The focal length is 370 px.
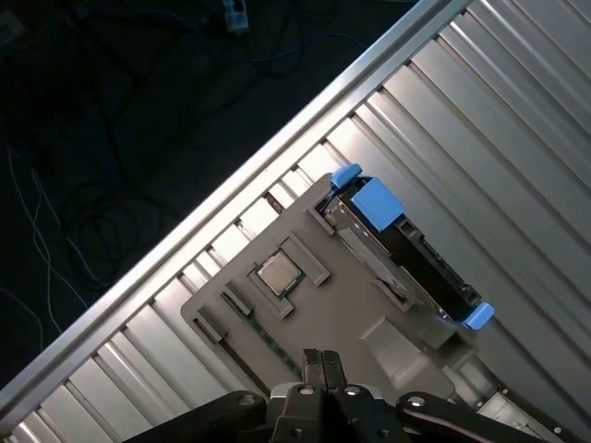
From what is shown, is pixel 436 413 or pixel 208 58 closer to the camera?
pixel 436 413

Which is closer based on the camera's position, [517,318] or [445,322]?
[445,322]

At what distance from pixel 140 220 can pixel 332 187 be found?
3.679 ft

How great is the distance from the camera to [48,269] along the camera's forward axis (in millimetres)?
1217

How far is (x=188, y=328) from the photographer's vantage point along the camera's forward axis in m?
0.37

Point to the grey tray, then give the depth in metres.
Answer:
[342, 294], 0.356 metres

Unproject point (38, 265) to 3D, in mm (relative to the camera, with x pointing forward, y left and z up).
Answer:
(1219, 868, -131)

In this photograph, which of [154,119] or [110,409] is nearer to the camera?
[110,409]

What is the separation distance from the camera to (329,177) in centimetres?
36.3

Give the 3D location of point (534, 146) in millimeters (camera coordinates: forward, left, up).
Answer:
(366, -241, 81)

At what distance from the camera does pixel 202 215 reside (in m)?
0.37

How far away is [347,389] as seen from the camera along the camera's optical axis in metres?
0.11

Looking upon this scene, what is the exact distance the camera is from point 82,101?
1.22 m

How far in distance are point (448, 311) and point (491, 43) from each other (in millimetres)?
309

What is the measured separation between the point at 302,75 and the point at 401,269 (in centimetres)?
114.8

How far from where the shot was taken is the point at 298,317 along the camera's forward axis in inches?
14.03

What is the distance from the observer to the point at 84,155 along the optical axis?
1.21 m

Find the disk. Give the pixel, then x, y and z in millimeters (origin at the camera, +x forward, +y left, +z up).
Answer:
(407, 245), at (211, -65, -11)

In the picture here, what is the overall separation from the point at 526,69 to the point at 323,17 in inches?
40.72
